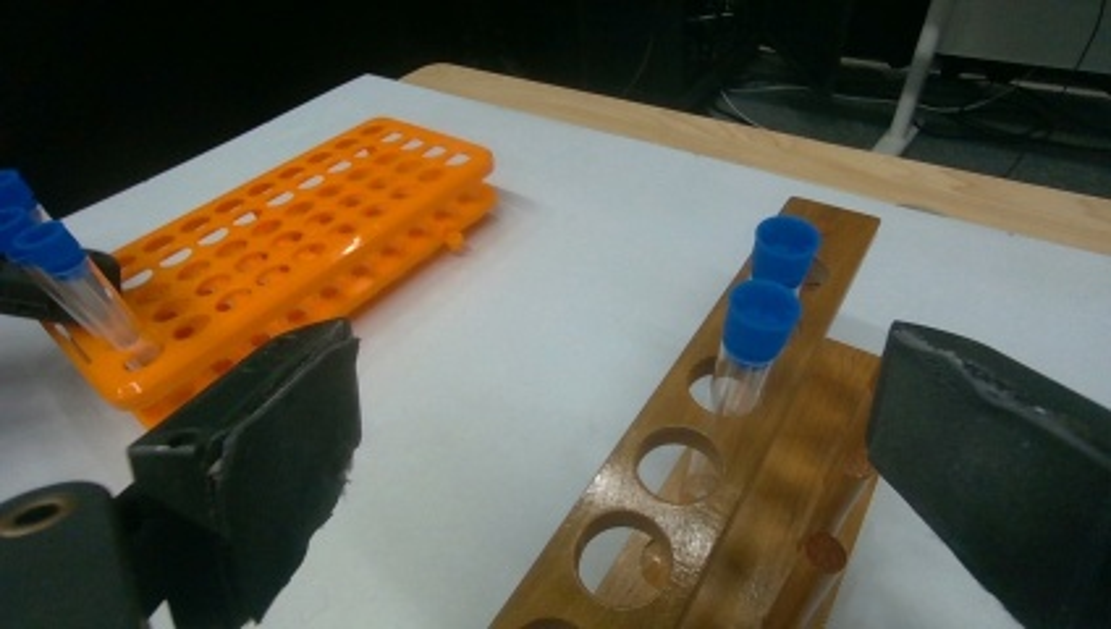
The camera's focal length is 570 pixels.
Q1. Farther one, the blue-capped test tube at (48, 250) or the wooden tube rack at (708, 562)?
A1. the blue-capped test tube

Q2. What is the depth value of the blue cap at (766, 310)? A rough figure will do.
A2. 14 centimetres

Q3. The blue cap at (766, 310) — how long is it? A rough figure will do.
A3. 2 centimetres

